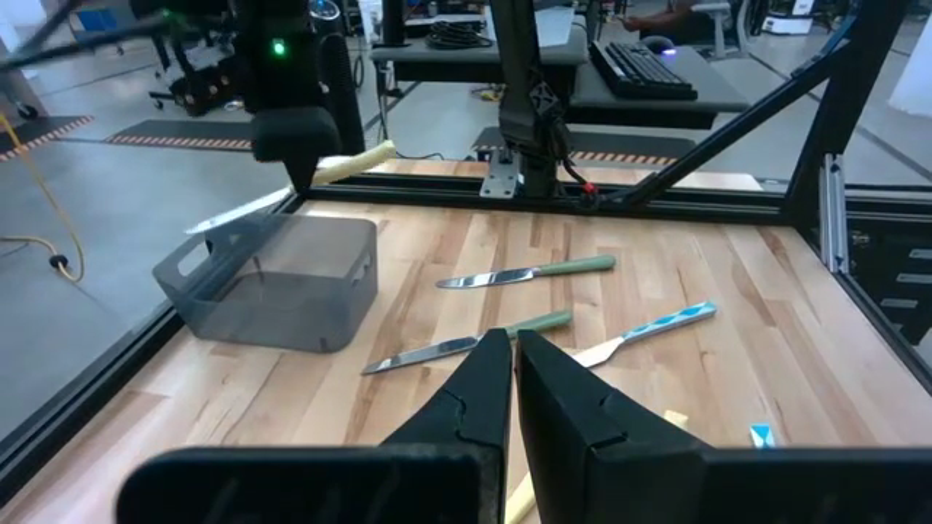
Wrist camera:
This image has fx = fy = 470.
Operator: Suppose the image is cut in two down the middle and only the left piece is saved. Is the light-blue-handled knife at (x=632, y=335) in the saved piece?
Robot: no
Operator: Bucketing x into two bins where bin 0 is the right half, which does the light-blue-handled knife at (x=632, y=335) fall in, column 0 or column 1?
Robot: column 0
